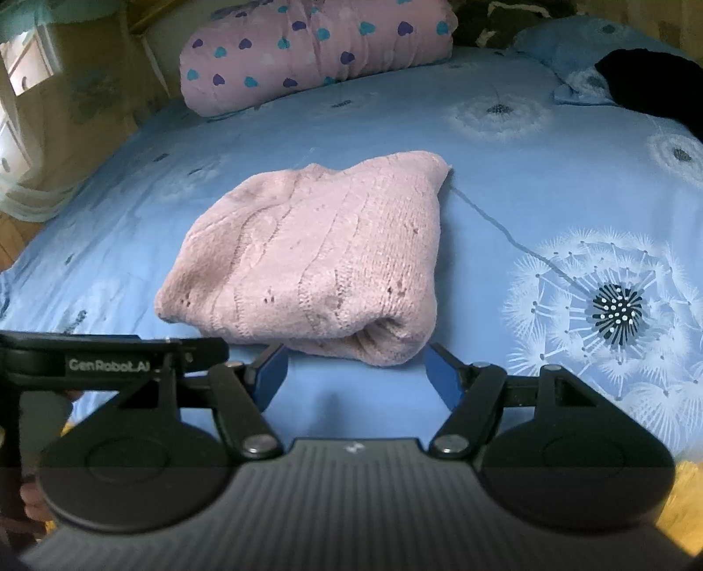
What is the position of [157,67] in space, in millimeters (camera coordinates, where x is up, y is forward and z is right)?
(1112, 1212, -1060)

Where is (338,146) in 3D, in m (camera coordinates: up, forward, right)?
(0.204, 0.482, -0.029)

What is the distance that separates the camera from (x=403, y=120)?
1.655ft

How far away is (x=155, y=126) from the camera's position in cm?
118.2

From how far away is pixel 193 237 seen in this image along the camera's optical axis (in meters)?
0.221

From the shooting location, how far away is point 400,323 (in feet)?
0.532

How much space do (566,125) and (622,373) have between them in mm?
395

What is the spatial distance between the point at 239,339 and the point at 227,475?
157 millimetres

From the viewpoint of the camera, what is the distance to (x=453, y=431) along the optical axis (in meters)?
0.061

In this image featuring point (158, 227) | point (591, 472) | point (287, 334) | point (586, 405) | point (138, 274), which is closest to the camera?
point (591, 472)

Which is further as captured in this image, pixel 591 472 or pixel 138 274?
pixel 138 274

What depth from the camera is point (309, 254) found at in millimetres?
200

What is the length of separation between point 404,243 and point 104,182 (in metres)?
1.170

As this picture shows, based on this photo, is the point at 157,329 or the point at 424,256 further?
the point at 157,329

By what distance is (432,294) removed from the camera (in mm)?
172

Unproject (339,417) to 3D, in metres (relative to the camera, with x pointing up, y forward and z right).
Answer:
(-0.085, 0.185, -0.011)

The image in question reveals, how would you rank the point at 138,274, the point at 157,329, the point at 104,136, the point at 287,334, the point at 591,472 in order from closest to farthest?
the point at 591,472, the point at 287,334, the point at 157,329, the point at 138,274, the point at 104,136

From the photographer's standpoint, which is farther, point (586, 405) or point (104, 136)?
point (104, 136)

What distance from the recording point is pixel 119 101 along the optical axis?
3.497ft

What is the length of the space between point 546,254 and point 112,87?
174.2cm

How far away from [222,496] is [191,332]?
26.7 cm

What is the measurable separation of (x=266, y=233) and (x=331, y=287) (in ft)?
0.312

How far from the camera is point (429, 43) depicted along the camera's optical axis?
2.299 ft
